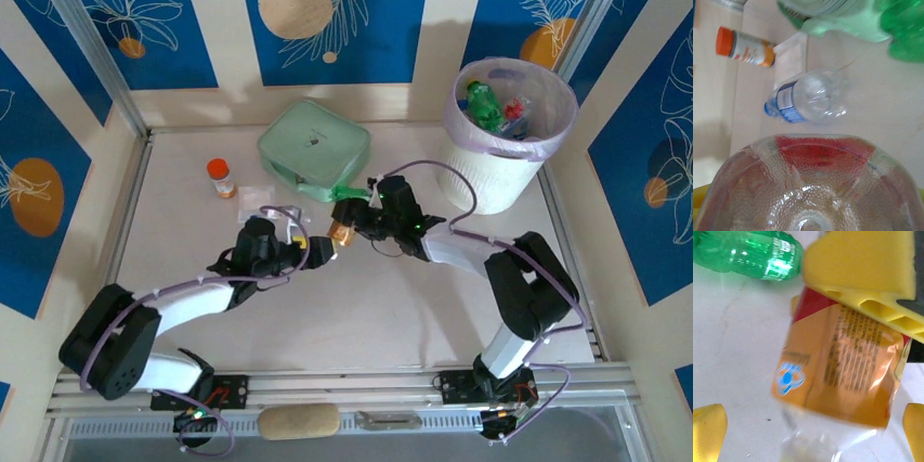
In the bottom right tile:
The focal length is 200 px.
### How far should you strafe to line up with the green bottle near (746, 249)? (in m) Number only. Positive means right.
-0.066

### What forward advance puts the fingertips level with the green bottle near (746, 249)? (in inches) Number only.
5.6

